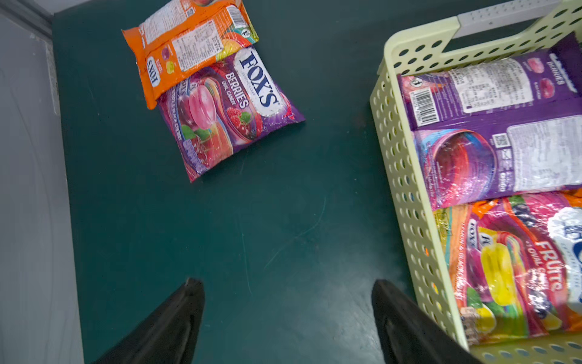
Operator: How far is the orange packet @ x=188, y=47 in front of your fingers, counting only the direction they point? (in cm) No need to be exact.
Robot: 23 cm.
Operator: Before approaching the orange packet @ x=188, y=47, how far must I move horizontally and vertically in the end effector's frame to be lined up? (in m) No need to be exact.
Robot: 0.12 m left; 0.11 m up.
